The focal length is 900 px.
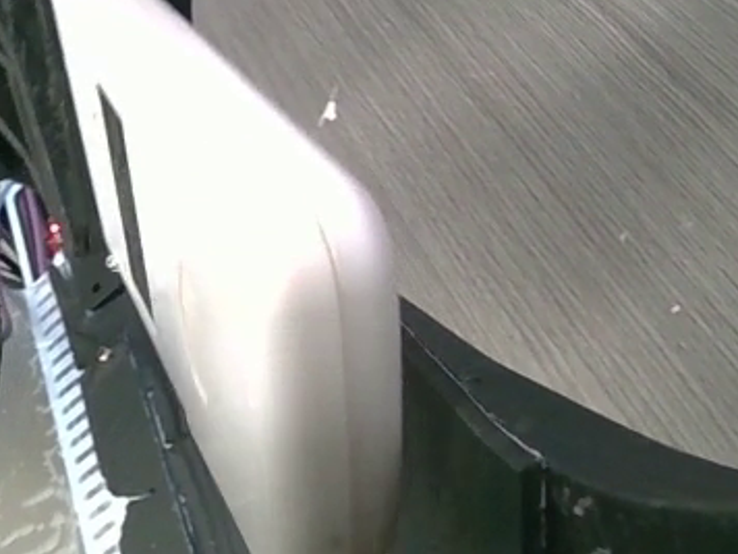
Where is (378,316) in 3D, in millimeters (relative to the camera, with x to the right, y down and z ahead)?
(0, 4, 90)

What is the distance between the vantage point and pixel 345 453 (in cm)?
9.4

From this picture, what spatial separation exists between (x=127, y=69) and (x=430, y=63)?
0.336m

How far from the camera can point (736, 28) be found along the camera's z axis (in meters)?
0.375

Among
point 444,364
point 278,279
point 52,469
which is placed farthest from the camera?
point 52,469

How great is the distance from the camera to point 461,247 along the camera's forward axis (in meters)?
0.408

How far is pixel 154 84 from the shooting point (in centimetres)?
11.6

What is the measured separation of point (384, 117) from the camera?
0.450 meters

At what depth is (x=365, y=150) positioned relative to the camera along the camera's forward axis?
0.450 metres

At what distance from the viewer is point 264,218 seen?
0.088 metres

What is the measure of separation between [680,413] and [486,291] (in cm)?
8.8

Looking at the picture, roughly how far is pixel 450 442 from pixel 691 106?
0.312 metres

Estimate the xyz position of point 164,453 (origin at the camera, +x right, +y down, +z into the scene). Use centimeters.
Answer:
(-10.5, 9.0, 45.7)

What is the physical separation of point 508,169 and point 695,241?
83mm

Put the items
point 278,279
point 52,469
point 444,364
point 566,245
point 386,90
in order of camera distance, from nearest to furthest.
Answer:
point 278,279 → point 444,364 → point 566,245 → point 386,90 → point 52,469

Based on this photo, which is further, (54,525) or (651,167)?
(54,525)

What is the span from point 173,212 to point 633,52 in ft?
1.069

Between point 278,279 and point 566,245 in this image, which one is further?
point 566,245

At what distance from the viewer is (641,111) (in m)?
0.385

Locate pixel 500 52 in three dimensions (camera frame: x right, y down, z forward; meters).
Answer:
(0.059, -0.104, 0.427)

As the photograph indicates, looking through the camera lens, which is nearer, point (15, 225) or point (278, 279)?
point (278, 279)

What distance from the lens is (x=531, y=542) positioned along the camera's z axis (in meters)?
0.078
